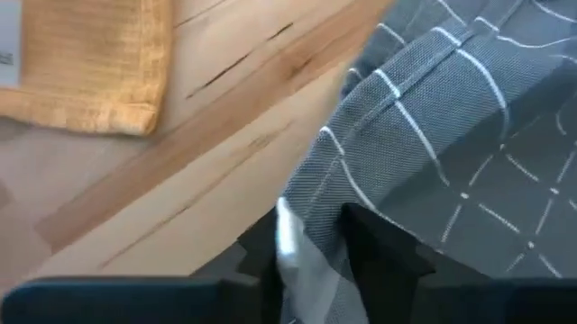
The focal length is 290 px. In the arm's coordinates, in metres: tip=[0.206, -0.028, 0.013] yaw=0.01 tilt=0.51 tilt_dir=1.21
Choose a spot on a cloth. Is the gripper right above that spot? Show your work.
Cloth: at (96, 40)
Spot straight below the gripper: (317, 215)
Gap right in the image ≈ -0.087 m
Gap up in the image ≈ 0.070 m
Image right, in the arm's axes = (cos(yaw), sin(yaw)) = (cos(0.01), sin(0.01)) = (1.000, 0.010)
Image up, in the arm's axes = (-sin(yaw), cos(yaw)) = (-0.010, 1.000)
Move = gap right × image right + gap up × image up = -0.087 × (1.000, 0.010) + 0.070 × (-0.010, 1.000) = (-0.088, 0.069) m
Goal = tip + move = (0.206, -0.028) + (-0.088, 0.069) = (0.118, 0.041) m
Distance to move = √((-0.088)² + 0.069²) = 0.112 m
Lined up (within 0.02 m)? 0.112 ≥ 0.02, so no
